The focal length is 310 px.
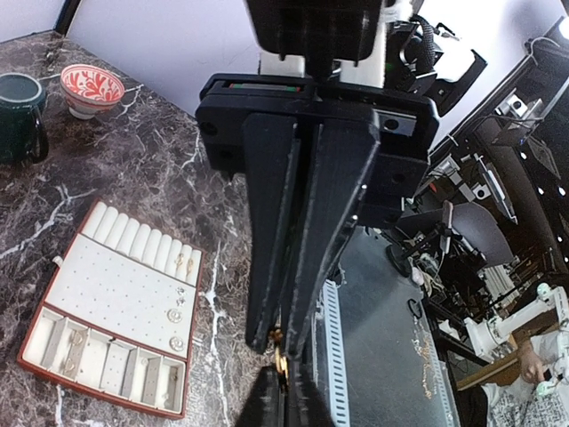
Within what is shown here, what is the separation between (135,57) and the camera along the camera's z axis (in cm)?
63.2

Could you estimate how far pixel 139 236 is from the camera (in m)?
0.332

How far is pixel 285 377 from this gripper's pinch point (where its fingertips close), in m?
0.010

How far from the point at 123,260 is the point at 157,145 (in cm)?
27.1

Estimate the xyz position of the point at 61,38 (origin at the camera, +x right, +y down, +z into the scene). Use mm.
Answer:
(-500, -409, 503)

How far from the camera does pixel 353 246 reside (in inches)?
28.61

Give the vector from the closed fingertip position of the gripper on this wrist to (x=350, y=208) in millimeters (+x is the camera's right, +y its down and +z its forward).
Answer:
(21, -56, 3)

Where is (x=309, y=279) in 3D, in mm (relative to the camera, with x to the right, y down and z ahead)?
(10, 20, 90)

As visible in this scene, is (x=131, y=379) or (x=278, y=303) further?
(x=131, y=379)

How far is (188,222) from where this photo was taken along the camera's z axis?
431 millimetres

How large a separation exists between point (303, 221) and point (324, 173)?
0.018 metres

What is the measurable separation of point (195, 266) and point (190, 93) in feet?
1.641

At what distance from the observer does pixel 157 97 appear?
60.9 centimetres

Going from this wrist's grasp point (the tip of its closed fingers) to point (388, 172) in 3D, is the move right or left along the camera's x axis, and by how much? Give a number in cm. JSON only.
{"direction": "right", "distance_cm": 4.8}

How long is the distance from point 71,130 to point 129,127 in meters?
0.113

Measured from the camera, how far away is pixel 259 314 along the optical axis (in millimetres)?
90

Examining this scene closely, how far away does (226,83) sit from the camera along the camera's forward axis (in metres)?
0.124

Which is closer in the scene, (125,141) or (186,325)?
(186,325)

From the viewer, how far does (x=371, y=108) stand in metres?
0.110

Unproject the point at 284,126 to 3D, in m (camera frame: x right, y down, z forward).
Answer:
(0.003, -0.031, 0.105)

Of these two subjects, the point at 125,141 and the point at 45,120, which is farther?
the point at 125,141

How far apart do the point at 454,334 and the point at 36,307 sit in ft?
3.324

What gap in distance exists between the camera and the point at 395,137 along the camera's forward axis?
0.391 feet

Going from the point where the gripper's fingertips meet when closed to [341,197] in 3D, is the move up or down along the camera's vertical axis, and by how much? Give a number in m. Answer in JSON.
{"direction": "up", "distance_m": 0.059}

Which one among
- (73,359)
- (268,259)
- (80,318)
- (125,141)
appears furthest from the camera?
(125,141)

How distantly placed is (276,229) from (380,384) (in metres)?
0.489

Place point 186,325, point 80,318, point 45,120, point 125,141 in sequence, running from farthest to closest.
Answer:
point 125,141 → point 45,120 → point 186,325 → point 80,318
